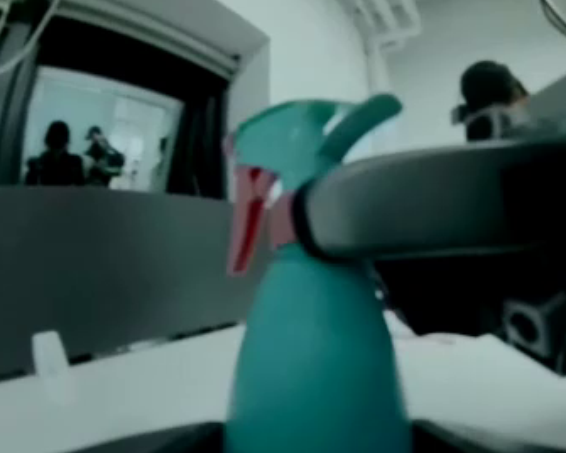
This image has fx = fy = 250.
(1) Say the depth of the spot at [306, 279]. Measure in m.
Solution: 0.088 m
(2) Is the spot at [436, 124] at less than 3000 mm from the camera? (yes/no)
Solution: Yes
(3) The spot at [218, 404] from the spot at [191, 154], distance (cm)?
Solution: 105.2 cm
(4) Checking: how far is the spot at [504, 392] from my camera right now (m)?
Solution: 0.151 m
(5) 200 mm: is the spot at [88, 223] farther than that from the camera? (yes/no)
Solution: Yes
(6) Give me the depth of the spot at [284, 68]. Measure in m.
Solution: 0.999 m
